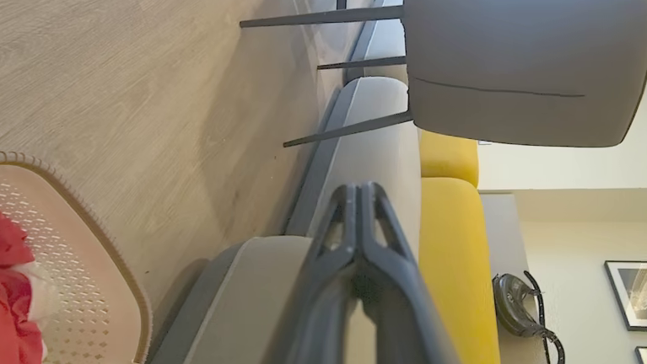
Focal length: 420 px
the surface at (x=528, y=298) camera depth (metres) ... 2.02
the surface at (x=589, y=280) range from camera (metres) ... 2.25
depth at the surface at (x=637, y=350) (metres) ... 1.94
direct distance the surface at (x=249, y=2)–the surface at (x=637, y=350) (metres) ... 2.37
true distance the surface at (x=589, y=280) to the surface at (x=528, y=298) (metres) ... 0.54
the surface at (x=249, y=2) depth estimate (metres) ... 1.08
